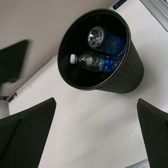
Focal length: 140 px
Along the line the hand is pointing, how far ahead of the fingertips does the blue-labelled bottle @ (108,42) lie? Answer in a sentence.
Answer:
Projected onto the approach axis, the distance from the fingertips to the blue-labelled bottle @ (108,42) comes to 25.5 centimetres.
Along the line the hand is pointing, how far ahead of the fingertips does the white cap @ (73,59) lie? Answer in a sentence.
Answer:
Projected onto the approach axis, the distance from the fingertips to the white cap @ (73,59) comes to 27.3 centimetres.
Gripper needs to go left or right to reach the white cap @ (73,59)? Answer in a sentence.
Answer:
In this image, the white cap @ (73,59) sits on the gripper's left.
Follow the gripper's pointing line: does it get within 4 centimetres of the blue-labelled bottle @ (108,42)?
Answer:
No
